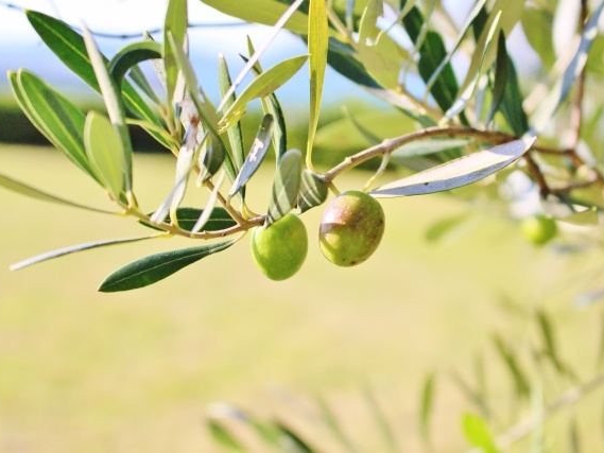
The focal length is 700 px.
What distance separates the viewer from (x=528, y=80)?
1809 millimetres

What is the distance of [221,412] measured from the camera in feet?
2.14

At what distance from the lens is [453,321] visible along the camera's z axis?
3.96m

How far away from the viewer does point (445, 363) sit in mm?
3250

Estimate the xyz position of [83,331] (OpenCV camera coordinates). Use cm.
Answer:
(-117, 56, 377)

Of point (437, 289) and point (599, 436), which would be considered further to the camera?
point (437, 289)

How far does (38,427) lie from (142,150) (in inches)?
359

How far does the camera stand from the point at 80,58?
0.28 meters

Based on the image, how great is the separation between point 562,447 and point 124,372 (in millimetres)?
1965

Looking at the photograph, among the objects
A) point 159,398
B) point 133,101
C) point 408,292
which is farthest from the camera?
point 408,292

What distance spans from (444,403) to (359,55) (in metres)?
2.84

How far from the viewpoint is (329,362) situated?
3394 mm

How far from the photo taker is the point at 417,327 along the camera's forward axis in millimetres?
3905

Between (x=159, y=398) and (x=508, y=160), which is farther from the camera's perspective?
(x=159, y=398)

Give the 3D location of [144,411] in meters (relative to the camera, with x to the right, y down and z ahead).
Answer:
(-0.65, 0.77, 2.93)

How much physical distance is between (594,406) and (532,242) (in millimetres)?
2380

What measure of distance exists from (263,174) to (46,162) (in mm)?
2987

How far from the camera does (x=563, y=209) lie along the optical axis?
1.33 feet

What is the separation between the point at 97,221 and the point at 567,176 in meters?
6.23

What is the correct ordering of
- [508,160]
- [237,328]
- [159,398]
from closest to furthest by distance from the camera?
[508,160], [159,398], [237,328]

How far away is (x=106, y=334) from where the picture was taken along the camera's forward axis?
12.3 ft

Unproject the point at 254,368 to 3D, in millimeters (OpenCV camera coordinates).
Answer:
(-222, 661, 3273)
